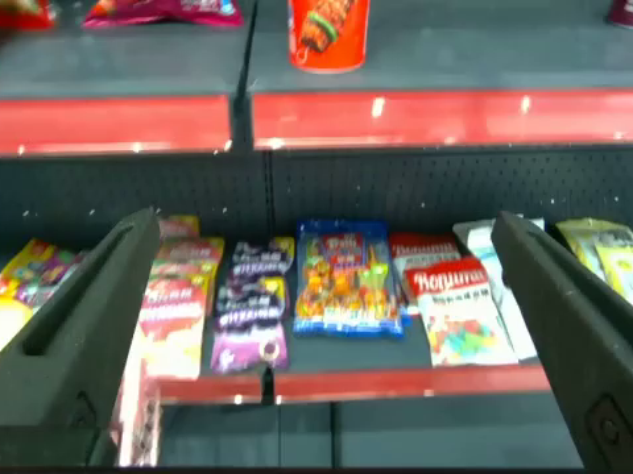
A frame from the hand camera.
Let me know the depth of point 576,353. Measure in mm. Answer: 89 millimeters
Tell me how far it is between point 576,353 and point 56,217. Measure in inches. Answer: 33.2 inches
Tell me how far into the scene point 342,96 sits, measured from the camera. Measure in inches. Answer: 12.5 inches
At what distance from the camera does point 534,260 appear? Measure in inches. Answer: 4.2 inches
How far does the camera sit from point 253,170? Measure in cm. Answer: 71.6 centimeters
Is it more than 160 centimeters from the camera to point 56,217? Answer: No
